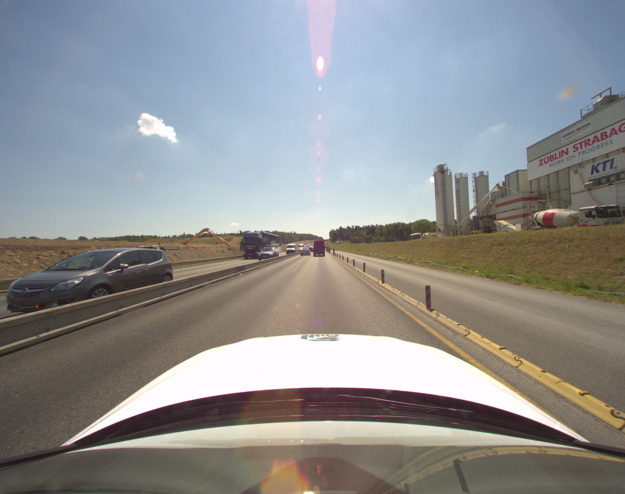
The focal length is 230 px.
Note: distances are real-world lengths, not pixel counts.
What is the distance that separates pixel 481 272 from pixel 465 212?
5215 cm

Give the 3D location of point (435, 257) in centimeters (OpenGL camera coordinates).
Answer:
(1166, -118, -2299)

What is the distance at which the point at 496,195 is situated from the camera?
4854 cm

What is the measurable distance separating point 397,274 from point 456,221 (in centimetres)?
5241

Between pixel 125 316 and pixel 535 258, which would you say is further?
pixel 535 258

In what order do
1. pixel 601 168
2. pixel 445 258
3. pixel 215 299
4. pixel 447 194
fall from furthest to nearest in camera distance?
1. pixel 447 194
2. pixel 601 168
3. pixel 445 258
4. pixel 215 299

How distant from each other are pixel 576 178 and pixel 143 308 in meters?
44.0

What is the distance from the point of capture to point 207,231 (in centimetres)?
7242

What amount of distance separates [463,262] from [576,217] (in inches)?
808

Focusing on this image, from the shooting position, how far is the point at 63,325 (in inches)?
169

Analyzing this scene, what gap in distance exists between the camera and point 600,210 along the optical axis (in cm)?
2436

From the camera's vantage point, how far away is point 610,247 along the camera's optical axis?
10.3 metres

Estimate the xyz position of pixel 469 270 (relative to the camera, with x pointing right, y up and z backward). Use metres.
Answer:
(9.10, -1.49, -13.99)

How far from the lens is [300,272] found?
46.3 feet

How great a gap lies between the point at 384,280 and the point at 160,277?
8.95 metres

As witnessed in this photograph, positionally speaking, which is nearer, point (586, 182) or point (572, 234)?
point (572, 234)

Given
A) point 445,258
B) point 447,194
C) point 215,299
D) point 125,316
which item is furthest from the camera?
point 447,194

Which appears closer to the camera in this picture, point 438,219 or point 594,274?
point 594,274

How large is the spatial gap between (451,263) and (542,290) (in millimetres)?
12005

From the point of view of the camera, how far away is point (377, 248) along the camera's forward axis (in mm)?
52195

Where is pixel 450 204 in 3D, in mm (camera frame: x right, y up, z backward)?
(29674, 9096, -52129)

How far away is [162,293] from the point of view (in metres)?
7.03

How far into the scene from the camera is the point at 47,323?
4.05 metres
